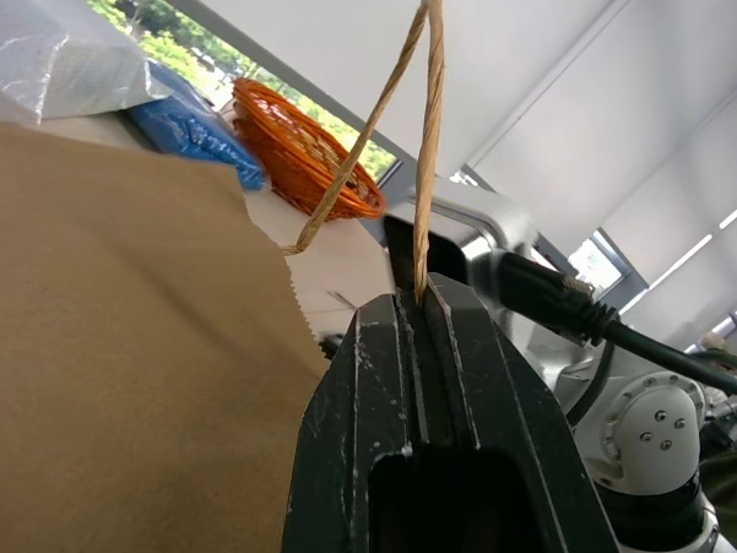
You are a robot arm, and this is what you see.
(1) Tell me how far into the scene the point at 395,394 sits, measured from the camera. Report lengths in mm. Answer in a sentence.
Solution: The z-distance from the camera to the point at 395,394 is 62 millimetres.
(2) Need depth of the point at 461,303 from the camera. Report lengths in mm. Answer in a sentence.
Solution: In this image, the depth of the point at 461,303 is roughly 77 millimetres.
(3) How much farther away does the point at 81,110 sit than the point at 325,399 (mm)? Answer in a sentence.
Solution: The range offset of the point at 81,110 beyond the point at 325,399 is 342 millimetres.
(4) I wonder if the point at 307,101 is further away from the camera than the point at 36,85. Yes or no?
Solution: yes
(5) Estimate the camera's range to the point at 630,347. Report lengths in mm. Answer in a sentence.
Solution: The camera is separated from the point at 630,347 by 128 millimetres.
